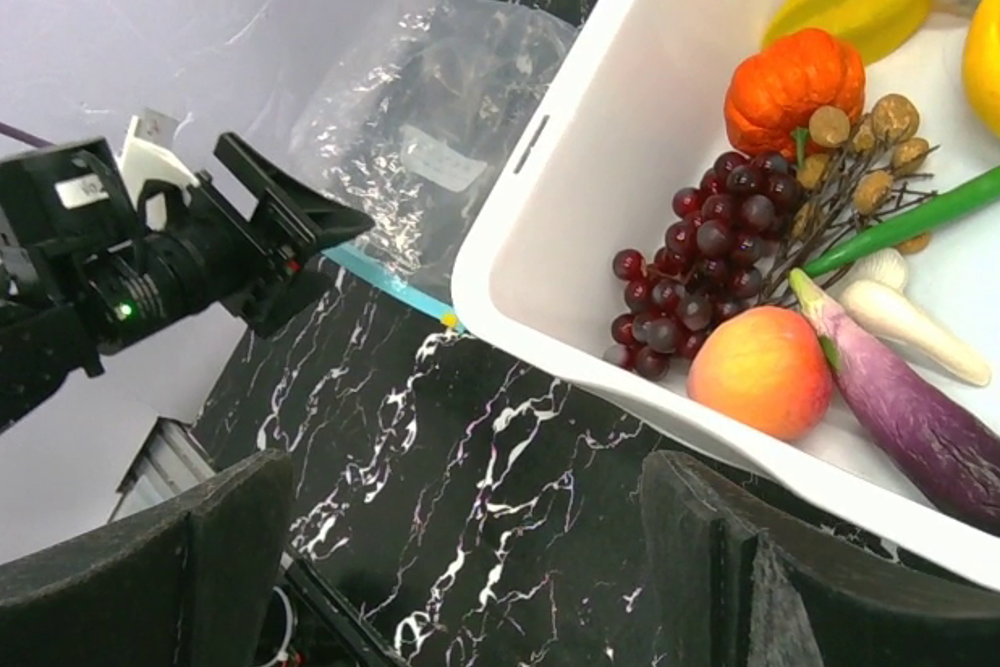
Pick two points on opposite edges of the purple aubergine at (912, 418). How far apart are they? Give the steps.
Real span ≈ 3.8 cm
Opposite edges: (886, 452), (937, 389)
Span in pixels = √((937 − 886)² + (452 − 389)²) = 81 px
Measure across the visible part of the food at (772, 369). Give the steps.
Real span ≈ 6.6 cm
Opposite edges: (707, 339), (828, 396)
Span in pixels = √((828 − 707)² + (396 − 339)²) = 134 px
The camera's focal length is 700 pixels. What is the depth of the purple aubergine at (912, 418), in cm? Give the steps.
Depth = focal length × real span ÷ span in pixels = 700 × 3.8 ÷ 81 = 32.8 cm
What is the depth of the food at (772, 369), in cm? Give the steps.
Depth = focal length × real span ÷ span in pixels = 700 × 6.6 ÷ 134 = 34.5 cm
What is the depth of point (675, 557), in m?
0.122
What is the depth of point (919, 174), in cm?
40.5
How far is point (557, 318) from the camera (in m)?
0.421
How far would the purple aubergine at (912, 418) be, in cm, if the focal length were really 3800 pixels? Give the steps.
Depth = focal length × real span ÷ span in pixels = 3800 × 3.8 ÷ 81 = 178.3 cm
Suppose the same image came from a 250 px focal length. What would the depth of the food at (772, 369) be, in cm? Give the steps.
Depth = focal length × real span ÷ span in pixels = 250 × 6.6 ÷ 134 = 12.3 cm
